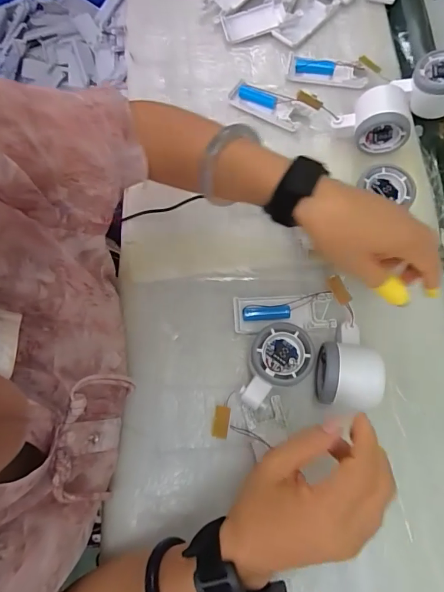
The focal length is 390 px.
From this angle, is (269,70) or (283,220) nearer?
(283,220)

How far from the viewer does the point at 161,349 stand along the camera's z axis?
41.2 cm

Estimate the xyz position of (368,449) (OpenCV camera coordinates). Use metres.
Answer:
(0.098, 0.102, 0.263)

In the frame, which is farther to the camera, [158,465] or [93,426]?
[158,465]

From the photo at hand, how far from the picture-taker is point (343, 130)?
459 mm

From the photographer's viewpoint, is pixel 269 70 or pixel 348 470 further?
pixel 269 70

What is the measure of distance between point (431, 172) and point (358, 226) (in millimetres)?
235

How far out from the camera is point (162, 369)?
408 millimetres

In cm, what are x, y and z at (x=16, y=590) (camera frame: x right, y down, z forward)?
(-13.2, 18.9, 25.3)

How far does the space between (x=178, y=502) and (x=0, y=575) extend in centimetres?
16.4

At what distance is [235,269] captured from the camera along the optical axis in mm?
437

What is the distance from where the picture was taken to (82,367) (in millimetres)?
327

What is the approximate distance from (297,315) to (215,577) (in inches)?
9.48

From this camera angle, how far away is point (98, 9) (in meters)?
0.83

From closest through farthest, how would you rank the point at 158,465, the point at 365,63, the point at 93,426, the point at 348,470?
the point at 348,470 → the point at 93,426 → the point at 158,465 → the point at 365,63

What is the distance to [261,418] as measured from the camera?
388 mm

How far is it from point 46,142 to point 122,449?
0.943 feet

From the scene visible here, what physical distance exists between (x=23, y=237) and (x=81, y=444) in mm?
170

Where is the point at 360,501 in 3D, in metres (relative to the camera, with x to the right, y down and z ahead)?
(0.085, 0.127, 0.244)

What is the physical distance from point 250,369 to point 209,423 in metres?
0.07

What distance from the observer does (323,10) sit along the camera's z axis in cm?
54.1

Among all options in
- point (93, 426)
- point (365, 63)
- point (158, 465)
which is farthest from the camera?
point (365, 63)

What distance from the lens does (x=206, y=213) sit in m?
0.46
